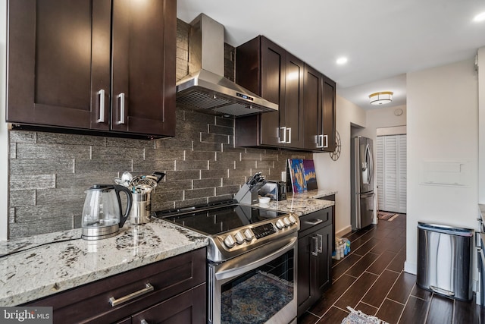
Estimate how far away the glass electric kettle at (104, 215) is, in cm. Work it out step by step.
Edge pixels: (104, 184), (104, 238)
Physical size ≈ 28.6 cm
Size in the image = 238 − 184 = 54 px
Focal length ≈ 220 px
Distance = focal length × physical size / size in the image = 220 × 28.6 / 54 = 116.5 cm
